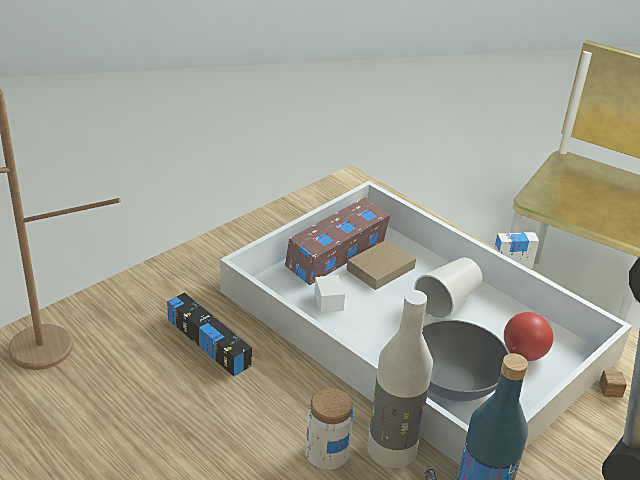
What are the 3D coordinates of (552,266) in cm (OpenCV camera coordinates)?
(83.9, 9.6, 326.4)

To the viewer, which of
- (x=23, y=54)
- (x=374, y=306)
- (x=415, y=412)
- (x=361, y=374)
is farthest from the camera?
(x=23, y=54)

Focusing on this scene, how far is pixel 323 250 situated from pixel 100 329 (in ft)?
1.379

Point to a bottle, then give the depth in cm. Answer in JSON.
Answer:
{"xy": [497, 429], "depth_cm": 114.9}

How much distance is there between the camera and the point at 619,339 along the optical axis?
151.5cm

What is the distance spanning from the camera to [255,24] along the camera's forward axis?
4.337 m

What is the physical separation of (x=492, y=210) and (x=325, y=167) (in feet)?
2.304

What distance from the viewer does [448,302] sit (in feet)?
5.427

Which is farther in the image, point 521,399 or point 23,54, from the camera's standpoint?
point 23,54

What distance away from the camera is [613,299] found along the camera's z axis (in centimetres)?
313.0

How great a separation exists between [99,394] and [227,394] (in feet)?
0.665

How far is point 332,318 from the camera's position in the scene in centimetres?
161.4

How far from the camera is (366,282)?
1.696m

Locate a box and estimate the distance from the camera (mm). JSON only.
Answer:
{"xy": [336, 240], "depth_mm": 1686}

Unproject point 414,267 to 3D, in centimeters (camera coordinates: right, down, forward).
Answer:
(18.2, 5.3, 174.3)

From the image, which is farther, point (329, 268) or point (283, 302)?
point (329, 268)

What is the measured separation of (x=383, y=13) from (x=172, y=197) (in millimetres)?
1628

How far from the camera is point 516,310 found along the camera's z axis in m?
1.662

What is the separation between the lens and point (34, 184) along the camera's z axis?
3.495 metres
